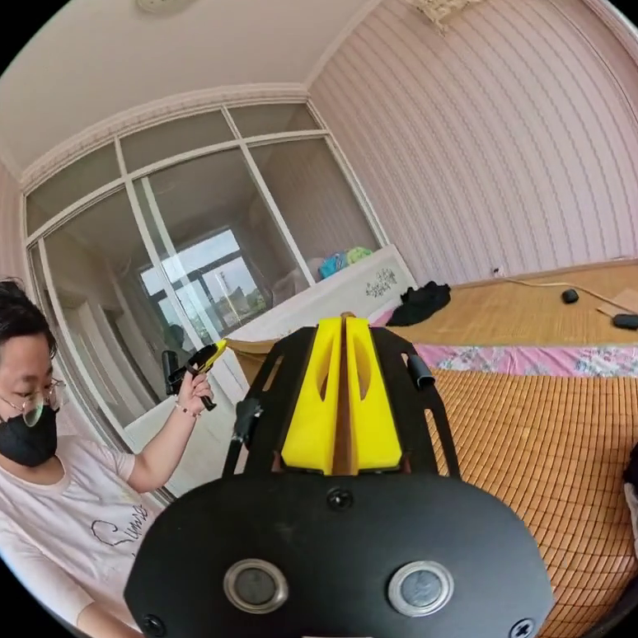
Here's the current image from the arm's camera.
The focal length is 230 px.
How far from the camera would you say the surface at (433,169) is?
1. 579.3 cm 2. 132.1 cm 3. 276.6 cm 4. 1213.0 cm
2. 132.1 cm
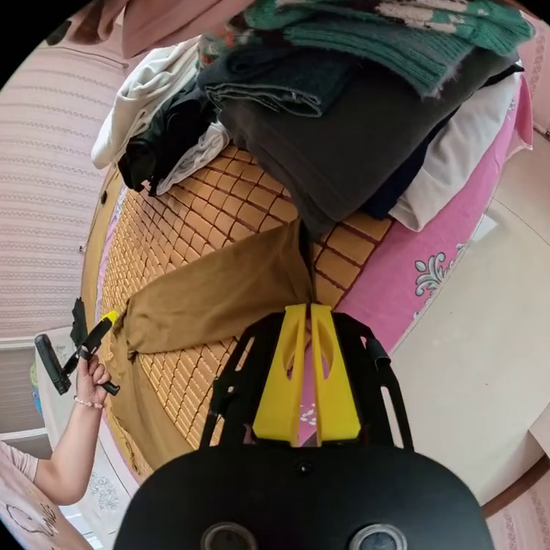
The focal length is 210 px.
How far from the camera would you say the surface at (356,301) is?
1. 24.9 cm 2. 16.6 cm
2. 16.6 cm
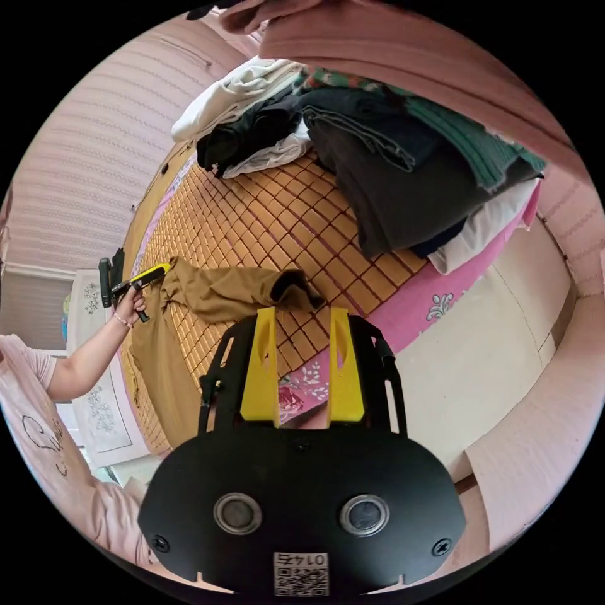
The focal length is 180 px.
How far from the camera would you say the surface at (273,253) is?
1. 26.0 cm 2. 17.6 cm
1. 26.0 cm
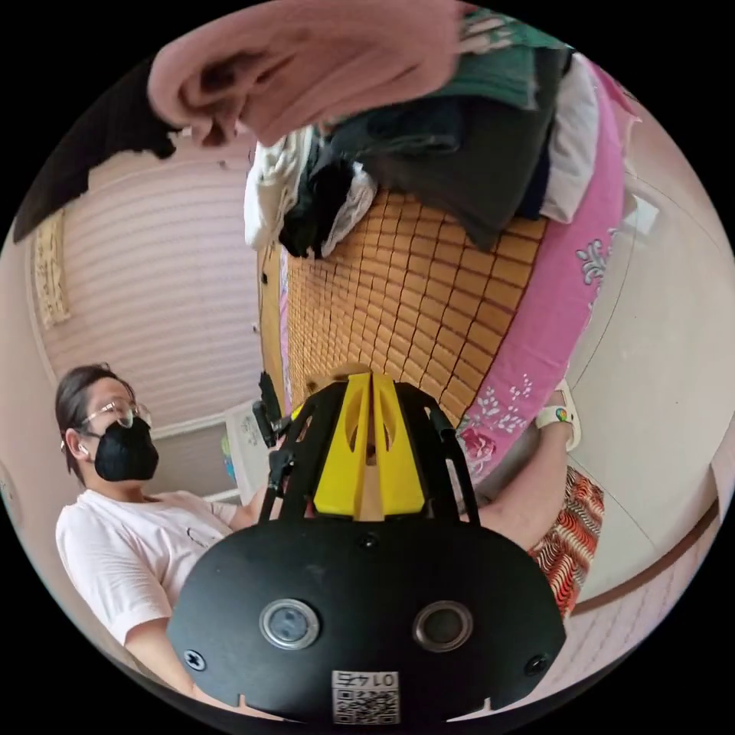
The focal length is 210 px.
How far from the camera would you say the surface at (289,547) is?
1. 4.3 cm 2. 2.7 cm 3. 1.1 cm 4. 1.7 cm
1. 4.3 cm
